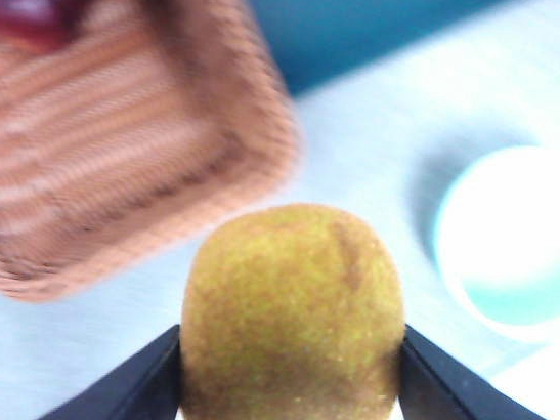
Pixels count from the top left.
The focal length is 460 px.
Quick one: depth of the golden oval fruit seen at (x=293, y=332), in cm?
about 9.4cm
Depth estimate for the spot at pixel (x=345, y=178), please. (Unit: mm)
about 342mm
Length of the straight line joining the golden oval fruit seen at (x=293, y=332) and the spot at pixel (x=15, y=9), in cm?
about 27.0cm
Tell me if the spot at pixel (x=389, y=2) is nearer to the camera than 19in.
yes
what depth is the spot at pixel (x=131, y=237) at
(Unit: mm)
about 271mm
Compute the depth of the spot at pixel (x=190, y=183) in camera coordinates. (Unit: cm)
about 32.0cm
